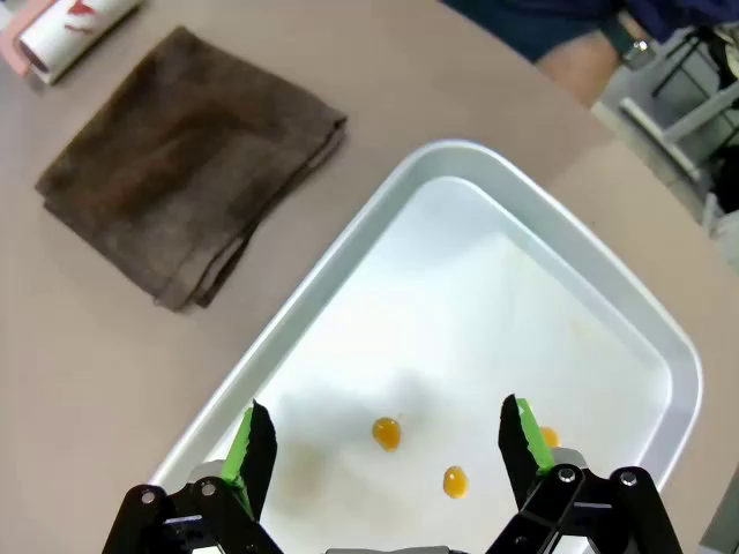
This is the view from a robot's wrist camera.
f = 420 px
farther from viewpoint pixel (288, 317) vs pixel (310, 215): pixel (310, 215)
depth of pixel (366, 169): 0.27 m
pixel (380, 301) camera range: 0.25 m
3D distance between pixel (288, 317) and pixel (669, 356): 0.29 m
